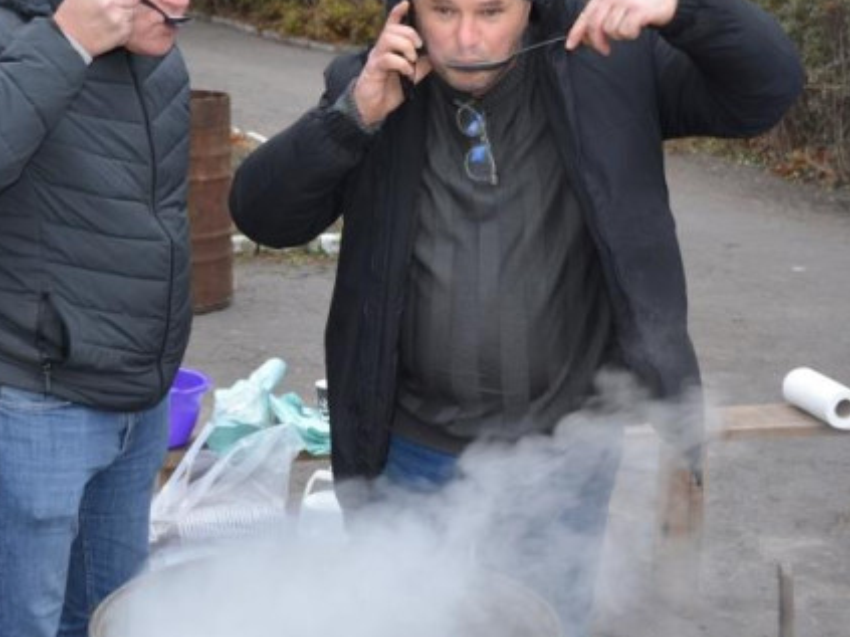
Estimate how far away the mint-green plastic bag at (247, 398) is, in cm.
498.0
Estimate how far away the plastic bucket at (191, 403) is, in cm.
476.2
